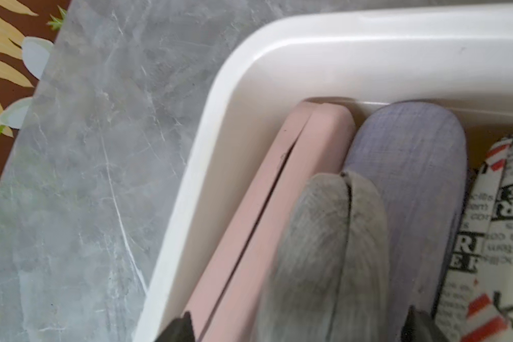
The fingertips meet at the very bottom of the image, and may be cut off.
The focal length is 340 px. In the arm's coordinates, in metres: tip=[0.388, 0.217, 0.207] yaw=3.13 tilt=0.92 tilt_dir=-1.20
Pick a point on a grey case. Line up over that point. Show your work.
Grey case: pixel (320, 260)
Spot straight below the gripper: (295, 336)
Offset right in the picture ~ 0.008 m
Offset up in the picture ~ 0.019 m
Picture right, in the arm's axes = (cos(yaw), sin(yaw)) = (cos(3.13), sin(3.13)) = (-1.000, 0.012)
Picture up, in the arm's axes = (-sin(yaw), cos(yaw)) = (-0.012, -1.000)
Move = offset right * picture right + offset up * picture up = 0.008 * (-1.000, 0.012) + 0.019 * (-0.012, -1.000) = (-0.008, -0.019) m
New position = tip + move = (0.388, 0.217) + (-0.008, -0.019) = (0.380, 0.198) m
Distance to move = sqrt((-0.008)**2 + (-0.019)**2) = 0.021 m
Lined up before the move (within 0.02 m)? 0.021 >= 0.02, so no
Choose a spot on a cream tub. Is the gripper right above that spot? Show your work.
Cream tub: pixel (490, 48)
Spot straight below the gripper: (295, 336)
Offset right in the picture ~ 0.064 m
Offset up in the picture ~ 0.086 m
Picture right, in the arm's axes = (cos(yaw), sin(yaw)) = (cos(3.13), sin(3.13)) = (-1.000, 0.012)
Picture up, in the arm's axes = (-sin(yaw), cos(yaw)) = (-0.012, -1.000)
Move = offset right * picture right + offset up * picture up = 0.064 * (-1.000, 0.012) + 0.086 * (-0.012, -1.000) = (-0.065, -0.085) m
New position = tip + move = (0.388, 0.217) + (-0.065, -0.085) = (0.323, 0.132) m
Distance to move = sqrt((-0.065)**2 + (-0.085)**2) = 0.107 m
Lined up (within 0.02 m)? 0.107 >= 0.02, so no
